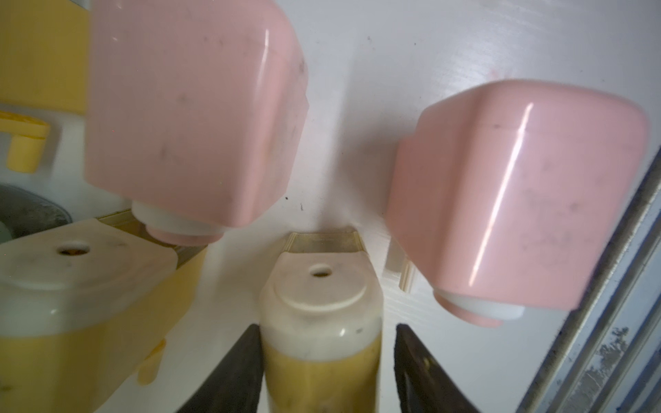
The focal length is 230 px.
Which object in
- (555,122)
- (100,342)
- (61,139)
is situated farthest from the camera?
(61,139)

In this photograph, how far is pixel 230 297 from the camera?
15.8 cm

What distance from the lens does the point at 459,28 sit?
125 millimetres

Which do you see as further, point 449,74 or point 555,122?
point 449,74

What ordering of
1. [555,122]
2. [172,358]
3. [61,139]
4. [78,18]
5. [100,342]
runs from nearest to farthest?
[555,122]
[100,342]
[78,18]
[61,139]
[172,358]

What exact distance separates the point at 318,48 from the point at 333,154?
0.178ft

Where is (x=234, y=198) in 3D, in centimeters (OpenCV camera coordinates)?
(-2.9, -0.2, 7.1)

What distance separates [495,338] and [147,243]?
0.23 m

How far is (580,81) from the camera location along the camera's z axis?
13.1cm

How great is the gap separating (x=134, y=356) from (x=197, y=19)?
0.14 m

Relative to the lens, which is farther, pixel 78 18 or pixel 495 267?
pixel 78 18

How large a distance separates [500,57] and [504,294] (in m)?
0.12

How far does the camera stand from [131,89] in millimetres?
62

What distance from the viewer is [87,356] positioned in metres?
0.08

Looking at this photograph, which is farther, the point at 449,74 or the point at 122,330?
the point at 449,74

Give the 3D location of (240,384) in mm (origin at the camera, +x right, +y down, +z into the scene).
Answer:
(-26, 49, 68)

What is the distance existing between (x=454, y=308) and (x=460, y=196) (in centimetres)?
4.3

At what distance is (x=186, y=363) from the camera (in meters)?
0.17

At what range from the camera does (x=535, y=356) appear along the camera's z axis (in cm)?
16.7

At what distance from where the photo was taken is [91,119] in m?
0.07

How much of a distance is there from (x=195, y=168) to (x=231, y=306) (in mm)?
123

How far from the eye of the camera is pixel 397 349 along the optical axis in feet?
0.28

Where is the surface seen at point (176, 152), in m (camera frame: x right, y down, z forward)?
(-0.043, -0.014, 0.065)
